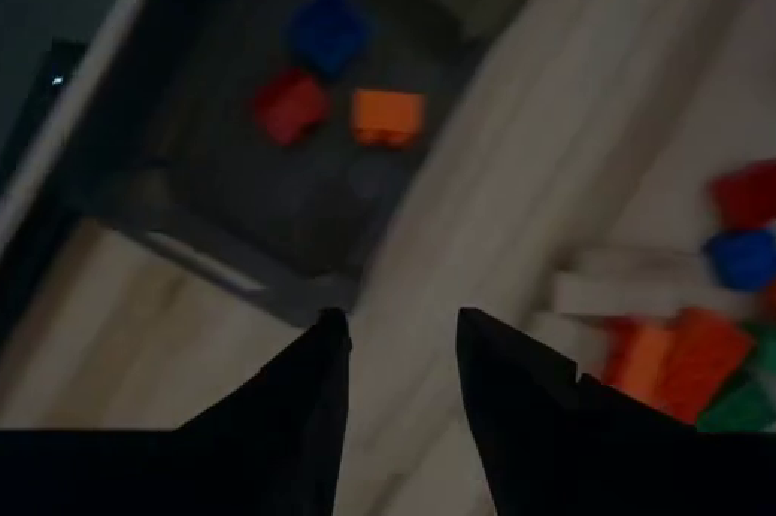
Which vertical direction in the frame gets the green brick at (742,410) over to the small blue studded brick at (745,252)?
Up
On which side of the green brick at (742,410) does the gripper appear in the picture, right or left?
Left
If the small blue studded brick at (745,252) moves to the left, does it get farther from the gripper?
No
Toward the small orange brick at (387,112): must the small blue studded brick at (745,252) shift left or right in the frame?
Left
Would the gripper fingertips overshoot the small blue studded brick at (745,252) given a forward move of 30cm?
Yes
